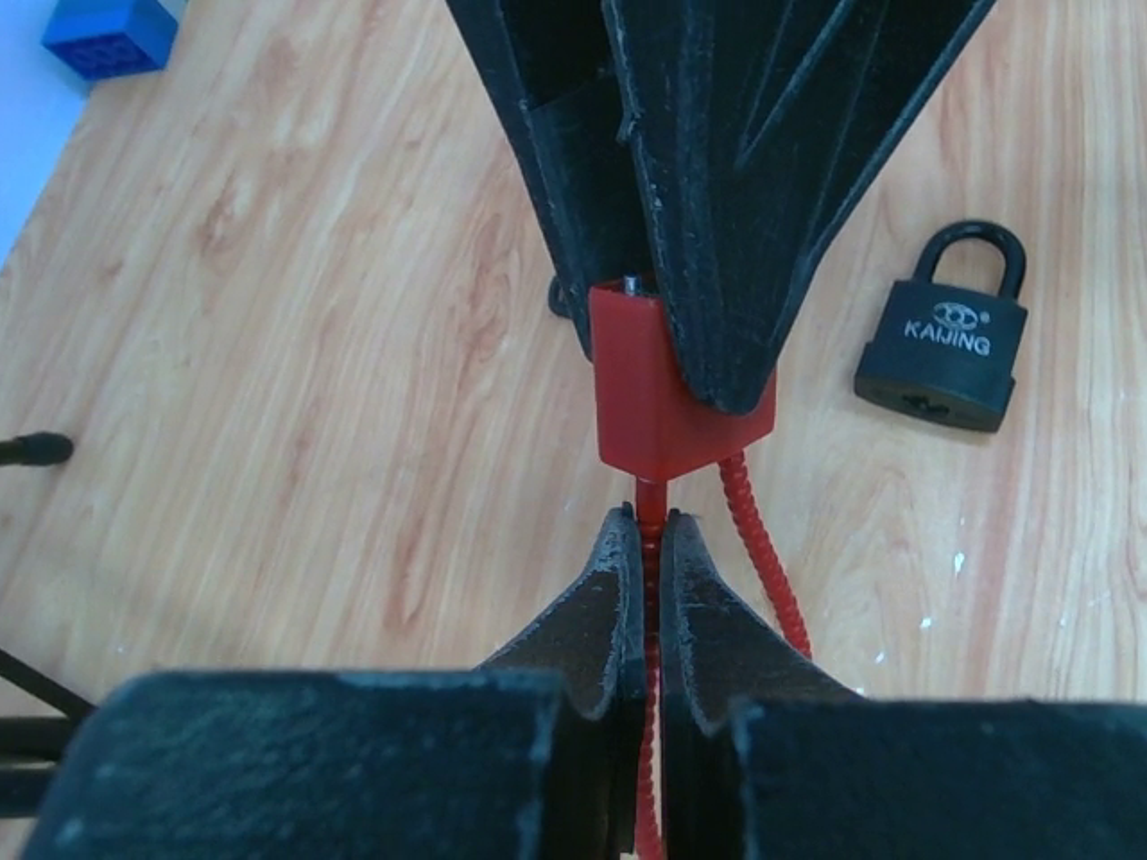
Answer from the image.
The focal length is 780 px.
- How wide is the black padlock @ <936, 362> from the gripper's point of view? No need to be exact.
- The width of the black padlock @ <936, 362> is 2 in.
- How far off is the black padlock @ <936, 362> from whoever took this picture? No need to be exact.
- In this image, the depth of the black padlock @ <936, 362> is roughly 11 in.
